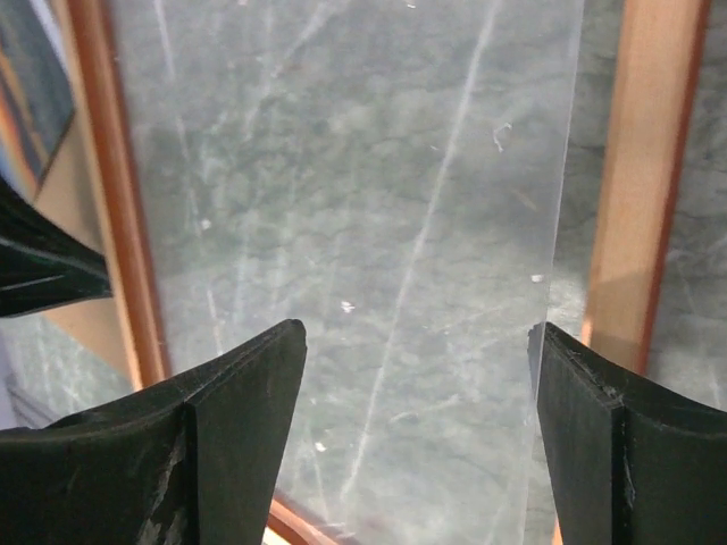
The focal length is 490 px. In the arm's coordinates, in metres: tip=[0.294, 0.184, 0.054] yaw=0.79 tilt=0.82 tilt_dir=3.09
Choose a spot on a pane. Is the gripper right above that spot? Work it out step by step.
Pane: pixel (348, 125)
Going straight down, the gripper lands at: (491, 292)
Offset right in the picture ≈ -0.068 m
Offset up in the picture ≈ 0.060 m
Picture right, in the arm's axes = (cos(yaw), sin(yaw)) = (cos(0.79), sin(0.79)) = (0.704, 0.710)
Picture up, in the arm's axes = (-sin(yaw), cos(yaw)) = (-0.710, 0.704)
Move = offset right * picture right + offset up * picture up = -0.068 * (0.704, 0.710) + 0.060 * (-0.710, 0.704) = (-0.090, -0.006) m
New position = tip + move = (0.294, 0.184) + (-0.090, -0.006) = (0.204, 0.178) m
Length of the move = sqrt((-0.090)^2 + (-0.006)^2) = 0.090 m
Lined up (within 0.02 m)? 0.090 >= 0.02, so no
